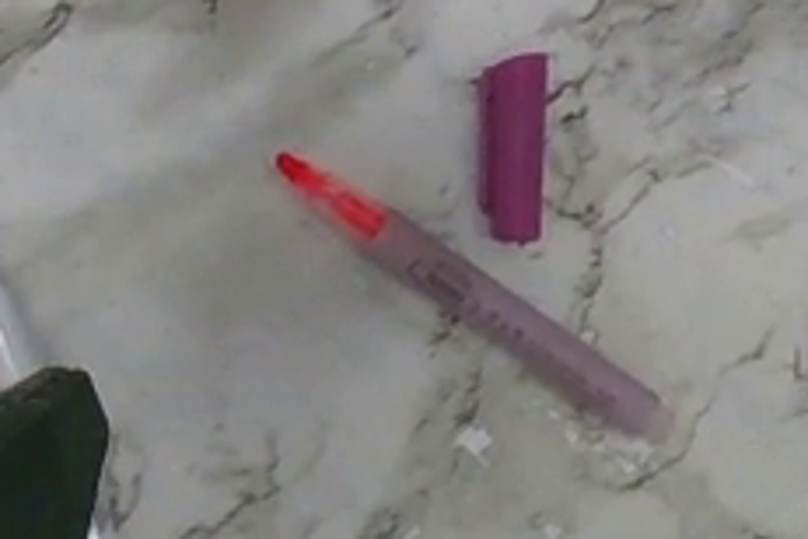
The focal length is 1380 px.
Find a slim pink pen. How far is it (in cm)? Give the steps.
Position in the image: (470, 299)
Edges: (278, 159), (665, 436)
Span in pixels = √((665 − 278)² + (436 − 159)²) = 476 px
Real span ≈ 10.9 cm
Depth = focal length × real span / span in pixels = 1380 × 10.9 / 476 = 31.6 cm
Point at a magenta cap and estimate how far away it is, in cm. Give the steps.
Position in the image: (512, 148)
Edges: (512, 57), (512, 243)
Span in pixels = 243 − 57 = 186 px
Real span ≈ 4.1 cm
Depth = focal length × real span / span in pixels = 1380 × 4.1 / 186 = 30.4 cm
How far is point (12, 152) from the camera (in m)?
0.273
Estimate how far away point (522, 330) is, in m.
0.300
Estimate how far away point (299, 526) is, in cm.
28.8
